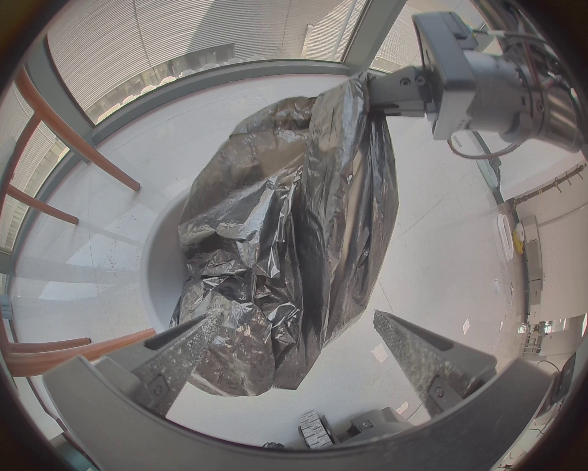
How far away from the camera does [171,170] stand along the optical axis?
39.2 cm

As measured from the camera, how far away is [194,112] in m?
0.450

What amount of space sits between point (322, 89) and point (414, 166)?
22.56 inches

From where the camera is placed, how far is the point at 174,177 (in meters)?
0.391

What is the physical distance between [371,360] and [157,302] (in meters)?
0.551

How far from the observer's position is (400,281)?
45.2 centimetres

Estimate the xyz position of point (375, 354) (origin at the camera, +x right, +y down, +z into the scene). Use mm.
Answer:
(249, 364, 385)

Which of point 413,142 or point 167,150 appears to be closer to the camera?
point 167,150

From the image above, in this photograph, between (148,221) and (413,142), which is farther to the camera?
(413,142)

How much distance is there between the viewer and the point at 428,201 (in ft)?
1.798

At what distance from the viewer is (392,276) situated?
1.480ft

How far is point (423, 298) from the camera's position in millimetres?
451

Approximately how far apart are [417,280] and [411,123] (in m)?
0.901

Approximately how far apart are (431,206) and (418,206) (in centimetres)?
9.9

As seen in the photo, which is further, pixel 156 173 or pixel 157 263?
pixel 156 173

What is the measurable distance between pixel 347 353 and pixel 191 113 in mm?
974

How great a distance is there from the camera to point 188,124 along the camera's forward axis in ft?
1.430

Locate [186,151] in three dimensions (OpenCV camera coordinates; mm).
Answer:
(-347, -272, 415)

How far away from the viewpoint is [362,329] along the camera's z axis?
0.399 metres

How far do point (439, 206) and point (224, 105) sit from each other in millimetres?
1008

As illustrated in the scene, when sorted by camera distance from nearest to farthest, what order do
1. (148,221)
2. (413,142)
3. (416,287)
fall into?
1. (148,221)
2. (416,287)
3. (413,142)

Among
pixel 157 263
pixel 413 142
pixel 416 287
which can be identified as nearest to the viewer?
pixel 157 263

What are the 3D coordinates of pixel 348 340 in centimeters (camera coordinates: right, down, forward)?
(15.4, 29.5, 38.6)
